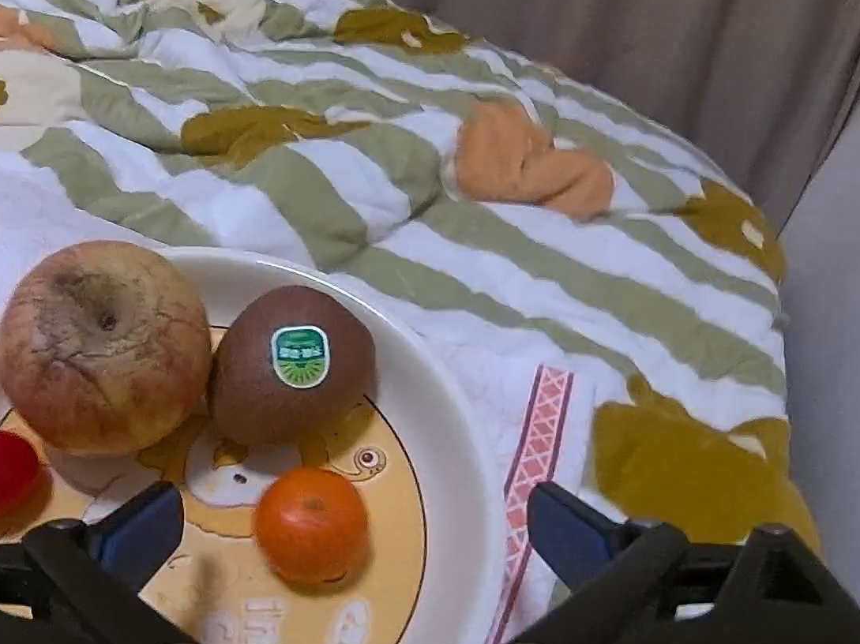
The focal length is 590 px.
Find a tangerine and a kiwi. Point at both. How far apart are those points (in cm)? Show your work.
Tangerine: pixel (311, 518), depth ≈ 16.9 cm
Kiwi: pixel (294, 361), depth ≈ 18.8 cm
Difference across the image ≈ 4.7 cm
Depth difference = 18.8 - 16.9 = 1.9 cm
Total distance = √(difference across the image² + depth difference²) = √(4.7² + 1.9²) = 5.1 cm
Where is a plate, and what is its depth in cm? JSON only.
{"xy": [412, 451], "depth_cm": 21.3}
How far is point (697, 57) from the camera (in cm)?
94.0
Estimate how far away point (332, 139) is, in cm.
61.9
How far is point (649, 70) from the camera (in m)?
1.013
